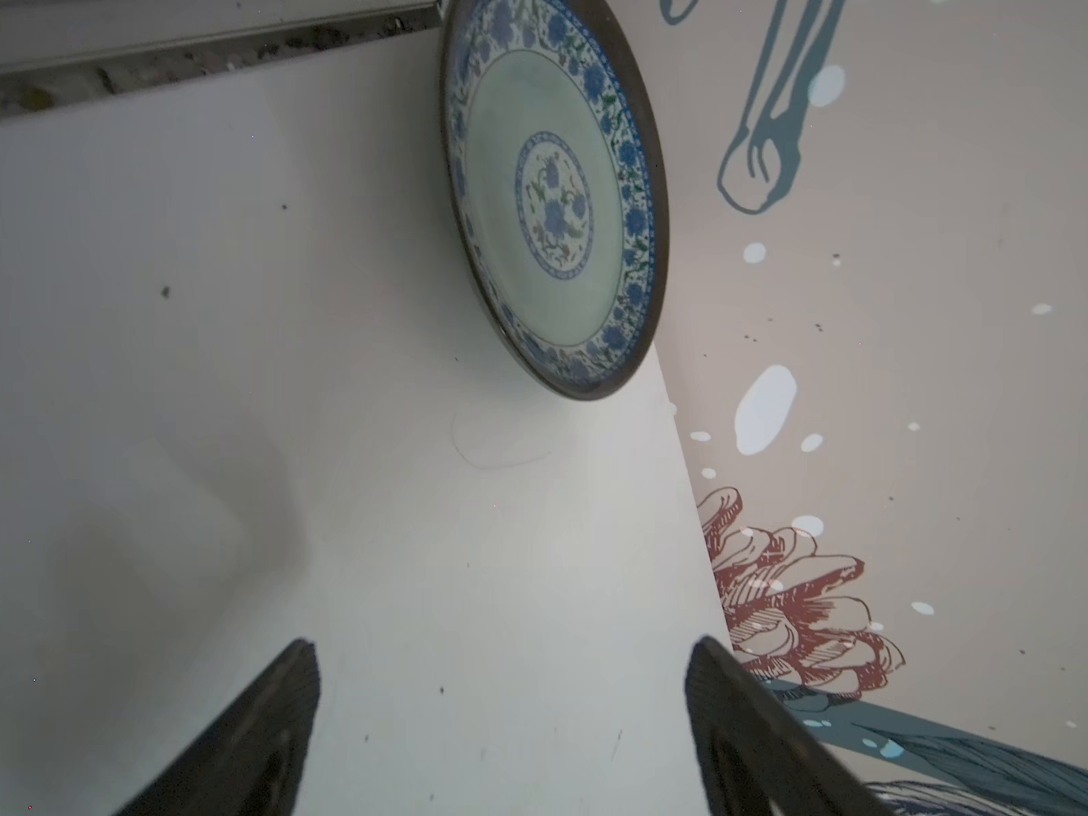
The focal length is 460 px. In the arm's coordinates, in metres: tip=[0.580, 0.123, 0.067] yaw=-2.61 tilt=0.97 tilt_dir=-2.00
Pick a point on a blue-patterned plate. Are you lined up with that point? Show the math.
Blue-patterned plate: at (555, 205)
Spot straight below the gripper: (359, 601)
Gap right in the picture ≈ 0.088 m
Gap up in the picture ≈ 0.128 m
Picture right, in the arm's axes = (cos(yaw), sin(yaw)) = (cos(-2.61), sin(-2.61)) = (-0.862, -0.507)
Picture up, in the arm's axes = (-sin(yaw), cos(yaw)) = (0.507, -0.862)
Move = gap right × picture right + gap up × picture up = 0.088 × (-0.862, -0.507) + 0.128 × (0.507, -0.862) = (-0.011, -0.155) m
Target = tip + move = (0.580, 0.123) + (-0.011, -0.155) = (0.569, -0.032) m
Distance to move = √((-0.011)² + (-0.155)²) = 0.155 m
Lined up (within 0.02 m)? 0.155 ≥ 0.02, so no
